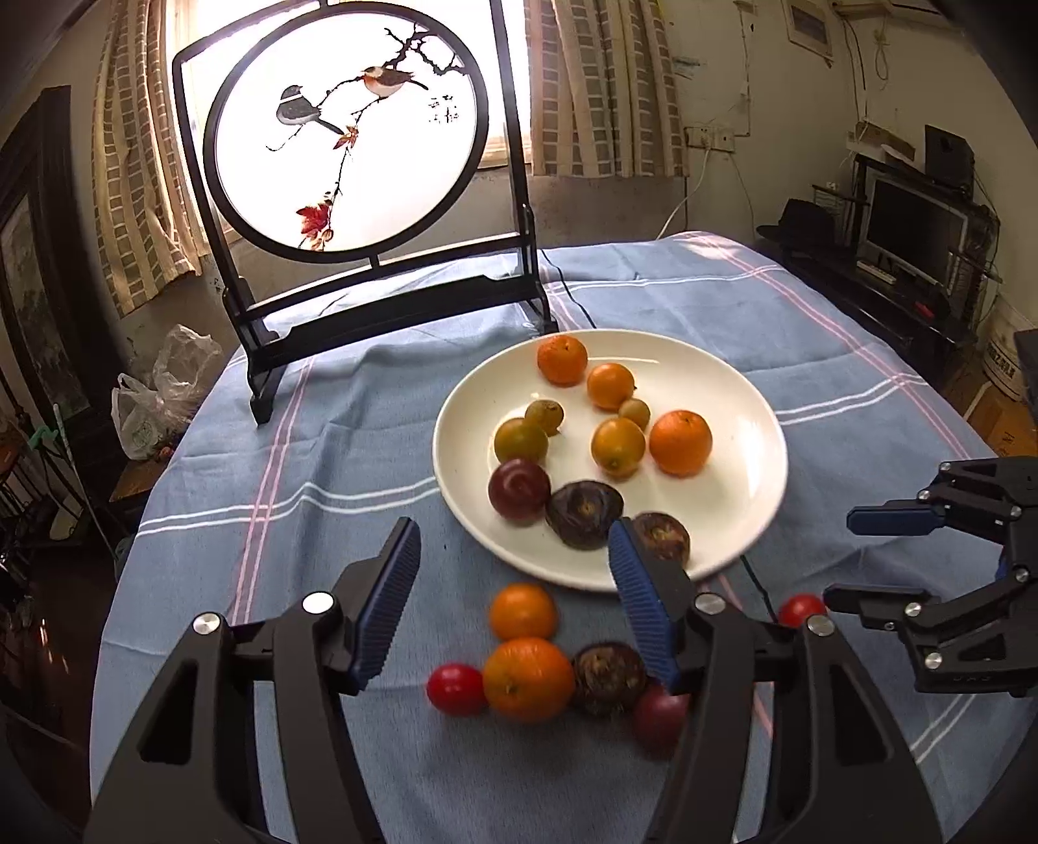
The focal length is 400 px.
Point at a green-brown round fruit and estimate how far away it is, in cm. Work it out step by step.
Position in the image: (517, 437)
Edges: (494, 440), (547, 440)
Apparent size = 547 − 494 = 53 px
Actual size ≈ 3.5 cm
Depth = focal length × actual size ÷ apparent size = 400 × 3.5 ÷ 53 = 26.4 cm
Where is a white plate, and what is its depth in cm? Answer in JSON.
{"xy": [730, 502], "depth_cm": 23.6}
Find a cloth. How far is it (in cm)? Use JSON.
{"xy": [603, 92], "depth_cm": 67.6}
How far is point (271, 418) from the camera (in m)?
0.378
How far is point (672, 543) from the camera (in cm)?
19.7
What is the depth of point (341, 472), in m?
0.305
